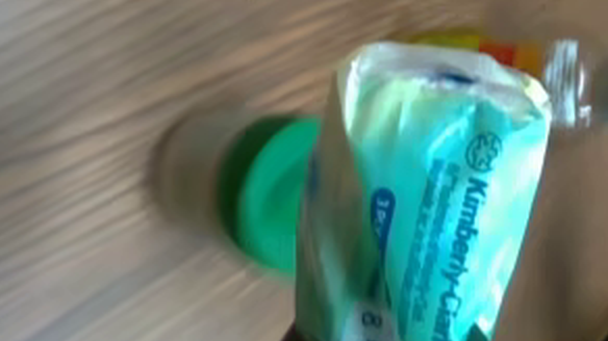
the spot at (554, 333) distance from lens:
53 centimetres.
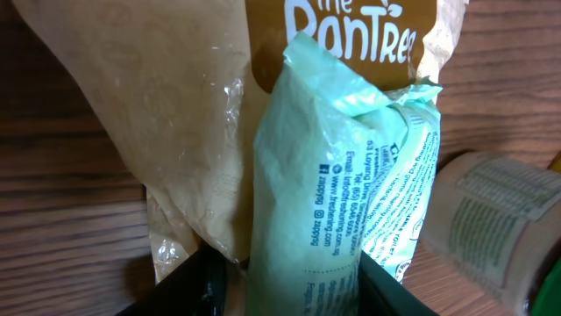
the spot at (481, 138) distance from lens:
16 centimetres.
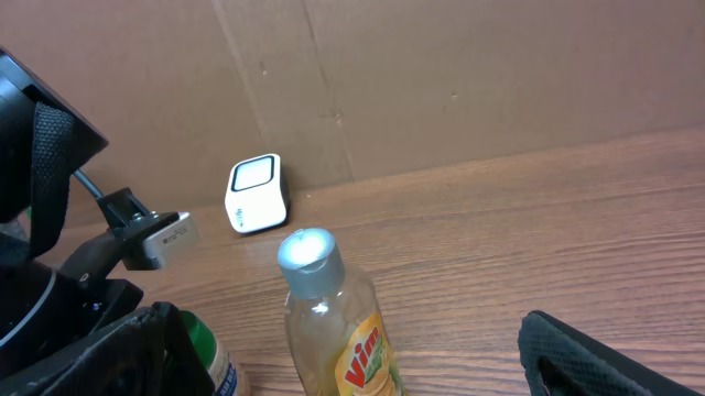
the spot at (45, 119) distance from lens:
15 centimetres.
